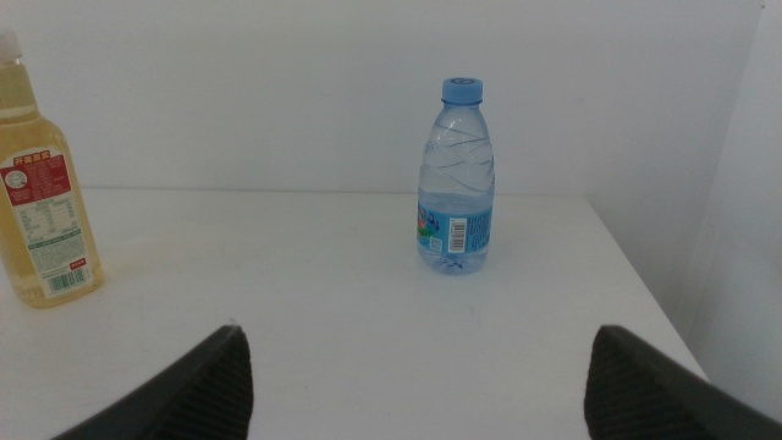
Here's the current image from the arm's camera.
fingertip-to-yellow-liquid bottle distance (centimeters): 40
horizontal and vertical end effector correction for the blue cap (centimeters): right: 5; up: 2
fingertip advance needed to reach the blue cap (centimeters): 33
